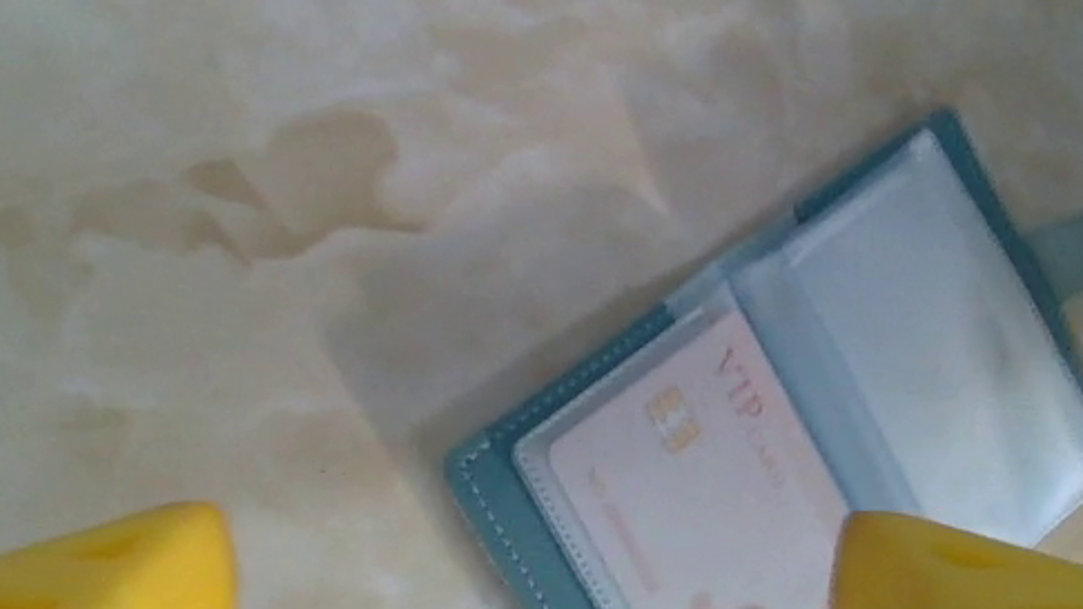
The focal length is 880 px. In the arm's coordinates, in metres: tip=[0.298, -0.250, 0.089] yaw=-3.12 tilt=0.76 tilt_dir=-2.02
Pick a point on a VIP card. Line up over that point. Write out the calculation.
VIP card: pixel (698, 516)
Spot straight below the gripper: (368, 493)
Gap right in the picture ≈ 0.065 m
Gap up in the picture ≈ -0.005 m
Picture right, in the arm's axes = (cos(yaw), sin(yaw)) = (cos(-3.12), sin(-3.12)) = (-1.000, -0.022)
Picture up, in the arm's axes = (-sin(yaw), cos(yaw)) = (0.022, -1.000)
Move = gap right × picture right + gap up × picture up = 0.065 × (-1.000, -0.022) + (-0.005) × (0.022, -1.000) = (-0.065, 0.004) m
Target = tip + move = (0.298, -0.250) + (-0.065, 0.004) = (0.233, -0.246) m
Distance to move = √((-0.065)² + 0.004²) = 0.065 m
Lined up before moving (within 0.02 m)? 0.065 ≥ 0.02, so no
